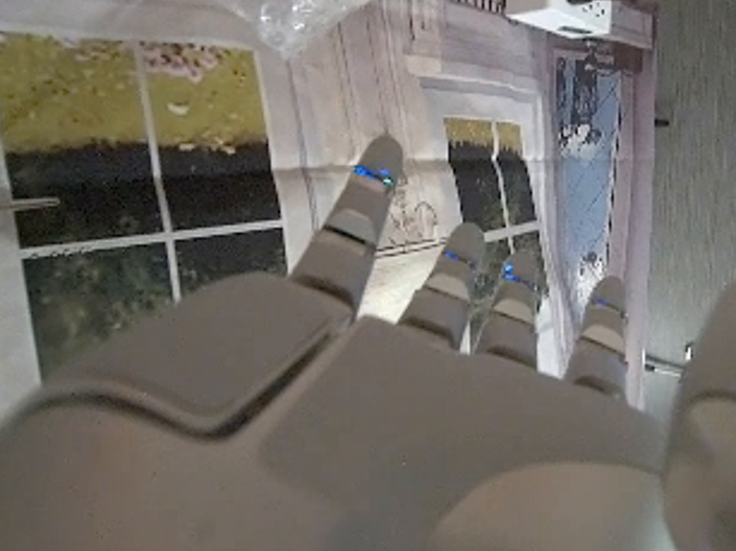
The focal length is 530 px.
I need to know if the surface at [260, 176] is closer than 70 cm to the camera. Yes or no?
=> Yes.
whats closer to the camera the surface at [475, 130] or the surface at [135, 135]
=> surface at [135, 135]
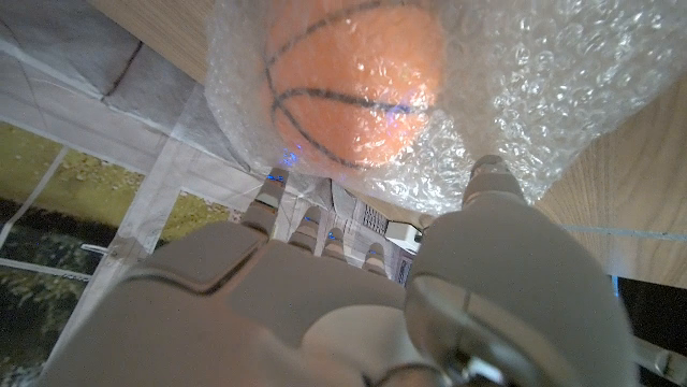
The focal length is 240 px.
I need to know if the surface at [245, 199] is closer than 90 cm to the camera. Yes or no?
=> Yes.
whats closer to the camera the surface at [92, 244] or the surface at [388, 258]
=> surface at [92, 244]
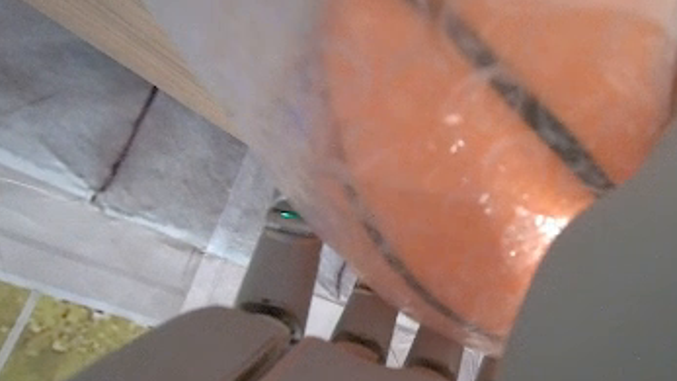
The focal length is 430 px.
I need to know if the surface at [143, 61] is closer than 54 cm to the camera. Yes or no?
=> Yes.
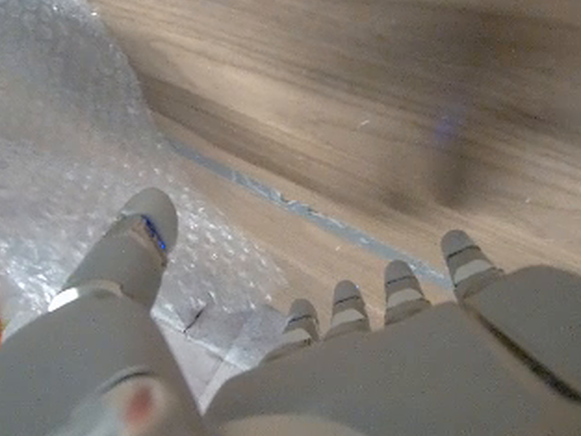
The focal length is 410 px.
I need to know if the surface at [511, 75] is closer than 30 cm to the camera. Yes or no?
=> Yes.
